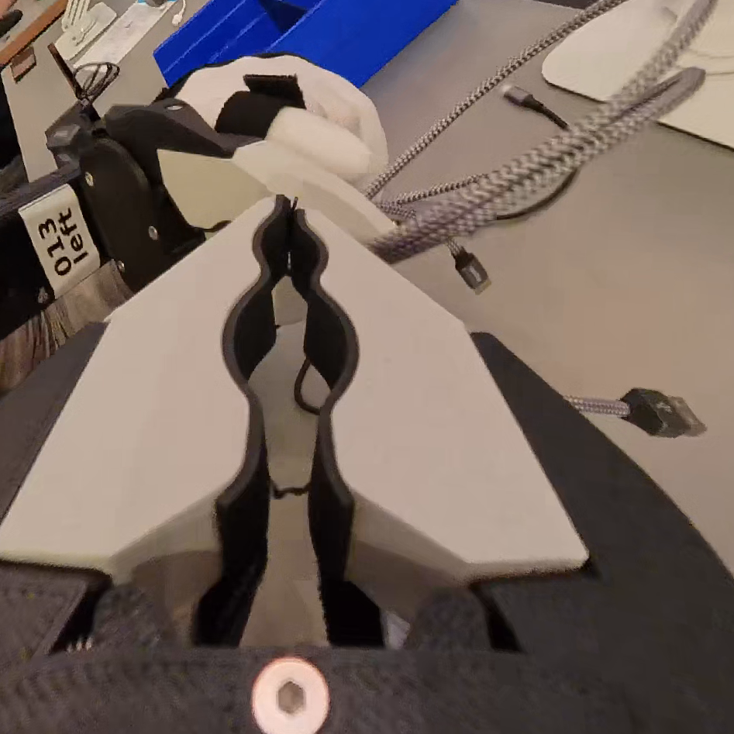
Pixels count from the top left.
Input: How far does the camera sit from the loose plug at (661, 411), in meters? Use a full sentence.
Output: Relative to the camera, the loose plug at (661, 411) sits at a depth of 0.29m.
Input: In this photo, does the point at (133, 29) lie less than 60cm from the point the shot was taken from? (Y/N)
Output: N.
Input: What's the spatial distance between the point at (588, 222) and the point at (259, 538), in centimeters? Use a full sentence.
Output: The point at (588, 222) and the point at (259, 538) sit about 28cm from each other.
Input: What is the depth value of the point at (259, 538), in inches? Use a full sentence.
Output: From where the picture was taken, the point at (259, 538) is about 15in away.
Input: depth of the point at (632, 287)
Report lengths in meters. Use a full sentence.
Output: In this image, the depth of the point at (632, 287) is roughly 0.38m.
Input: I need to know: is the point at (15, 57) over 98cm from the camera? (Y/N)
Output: Y.
